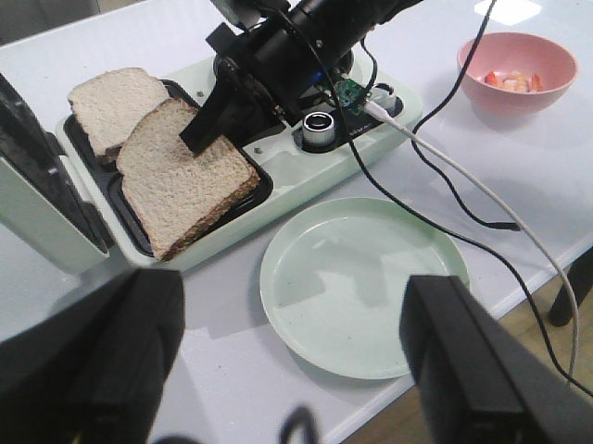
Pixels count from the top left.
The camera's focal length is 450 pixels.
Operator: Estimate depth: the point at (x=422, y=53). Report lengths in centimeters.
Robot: approx. 66.9 centimeters
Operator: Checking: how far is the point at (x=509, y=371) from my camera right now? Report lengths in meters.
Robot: approx. 0.078 meters
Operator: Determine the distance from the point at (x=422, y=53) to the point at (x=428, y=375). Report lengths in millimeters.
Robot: approx. 648 millimeters
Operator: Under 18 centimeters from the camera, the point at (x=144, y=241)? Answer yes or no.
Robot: no
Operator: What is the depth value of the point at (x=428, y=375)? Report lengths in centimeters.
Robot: approx. 9.3 centimeters
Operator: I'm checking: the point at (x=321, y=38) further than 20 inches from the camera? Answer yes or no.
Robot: no
